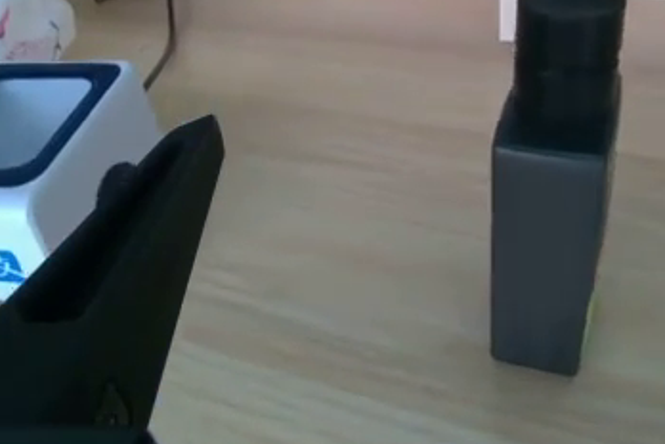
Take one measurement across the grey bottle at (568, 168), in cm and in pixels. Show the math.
Real span ≈ 3.4 cm
Edge pixels: (492, 159), (610, 173)
Span in the image = √((610 − 492)² + (173 − 159)²) = 119 px
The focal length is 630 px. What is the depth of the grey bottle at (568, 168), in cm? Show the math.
Depth = focal length × real span ÷ span in the image = 630 × 3.4 ÷ 119 = 18.0 cm
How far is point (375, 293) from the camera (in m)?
0.278
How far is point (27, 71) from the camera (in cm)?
33.1
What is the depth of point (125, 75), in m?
0.324
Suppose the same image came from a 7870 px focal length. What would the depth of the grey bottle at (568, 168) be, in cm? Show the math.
Depth = focal length × real span ÷ span in the image = 7870 × 3.4 ÷ 119 = 224.9 cm
